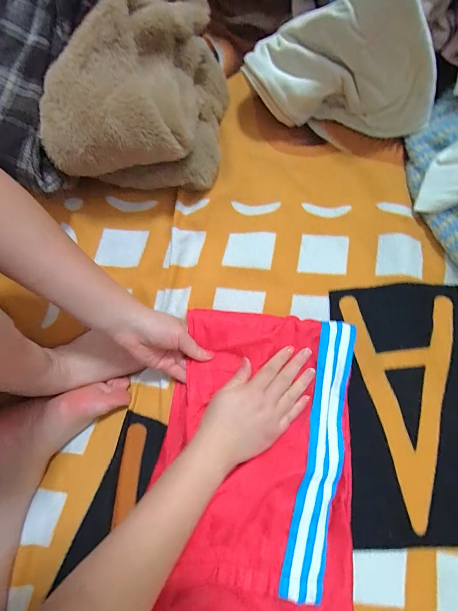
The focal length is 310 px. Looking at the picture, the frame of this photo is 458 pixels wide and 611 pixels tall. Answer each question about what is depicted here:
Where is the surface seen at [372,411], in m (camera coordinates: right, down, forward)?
(0.183, 0.134, 0.368)

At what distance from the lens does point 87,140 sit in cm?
38.2

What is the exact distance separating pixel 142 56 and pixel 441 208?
0.428 meters

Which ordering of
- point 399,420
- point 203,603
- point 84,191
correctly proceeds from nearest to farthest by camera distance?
point 203,603
point 399,420
point 84,191

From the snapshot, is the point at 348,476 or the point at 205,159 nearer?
the point at 348,476

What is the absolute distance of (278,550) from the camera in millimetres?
296

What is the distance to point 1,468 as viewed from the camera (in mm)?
386

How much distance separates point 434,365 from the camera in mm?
379

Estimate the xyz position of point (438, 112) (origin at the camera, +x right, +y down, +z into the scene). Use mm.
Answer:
(299, -272, 430)

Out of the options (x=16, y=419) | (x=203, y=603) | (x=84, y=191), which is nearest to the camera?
(x=203, y=603)

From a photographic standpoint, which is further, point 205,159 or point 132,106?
point 205,159

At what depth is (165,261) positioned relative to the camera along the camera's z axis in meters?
0.443

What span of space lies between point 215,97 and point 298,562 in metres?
0.610

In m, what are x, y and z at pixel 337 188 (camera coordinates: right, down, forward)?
(0.163, -0.172, 0.453)

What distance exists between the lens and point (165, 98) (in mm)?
379

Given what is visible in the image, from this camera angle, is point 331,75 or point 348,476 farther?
point 331,75

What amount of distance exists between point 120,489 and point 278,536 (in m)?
0.191

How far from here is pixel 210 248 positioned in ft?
1.480

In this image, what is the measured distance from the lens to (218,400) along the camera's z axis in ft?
1.110

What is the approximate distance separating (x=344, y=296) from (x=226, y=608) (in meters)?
0.377

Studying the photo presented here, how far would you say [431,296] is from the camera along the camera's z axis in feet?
1.304

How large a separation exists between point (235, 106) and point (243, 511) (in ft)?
1.895

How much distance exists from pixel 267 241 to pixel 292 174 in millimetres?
120
